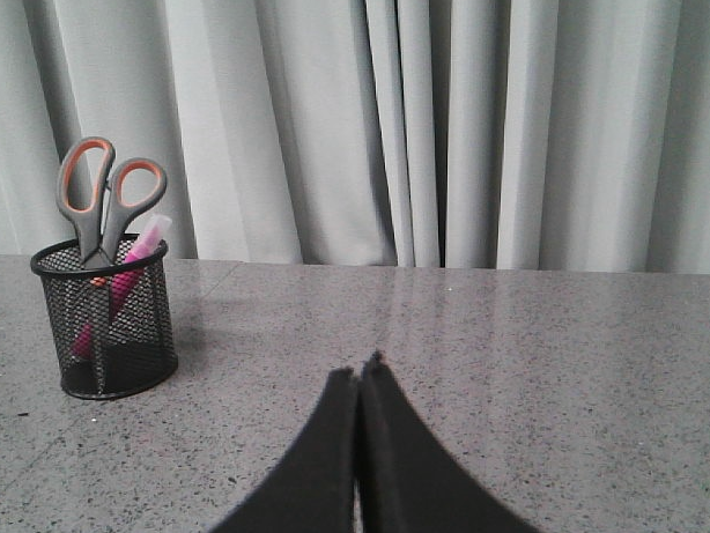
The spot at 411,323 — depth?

Approx. 20.1 inches.

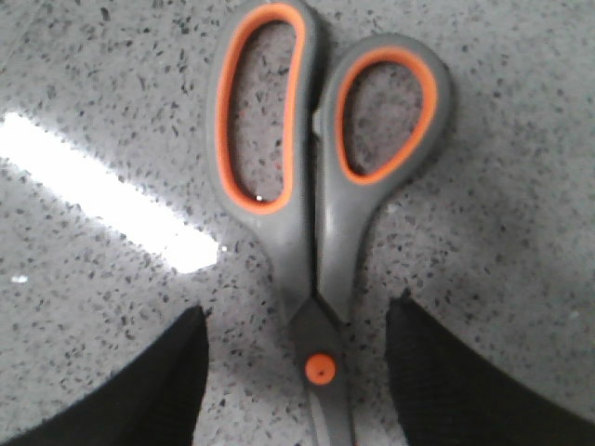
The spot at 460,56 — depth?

Approx. 6.1 inches.

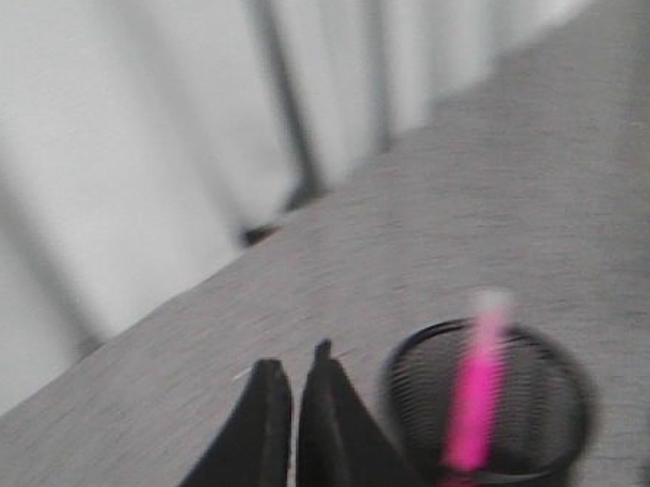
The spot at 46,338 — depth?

Approx. 18.1 inches.

